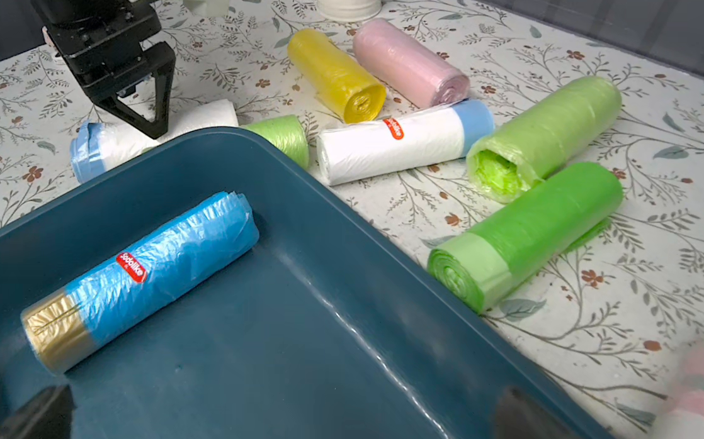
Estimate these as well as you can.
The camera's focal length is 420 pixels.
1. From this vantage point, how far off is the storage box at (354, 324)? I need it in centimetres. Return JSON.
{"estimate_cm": 28.7}
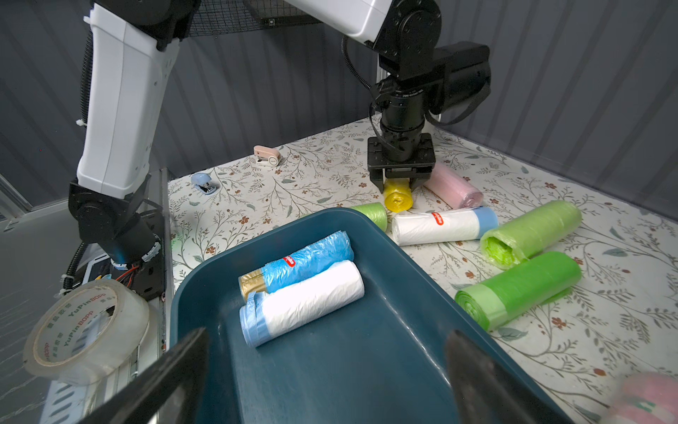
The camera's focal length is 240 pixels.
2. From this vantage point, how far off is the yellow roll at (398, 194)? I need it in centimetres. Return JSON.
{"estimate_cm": 41.1}
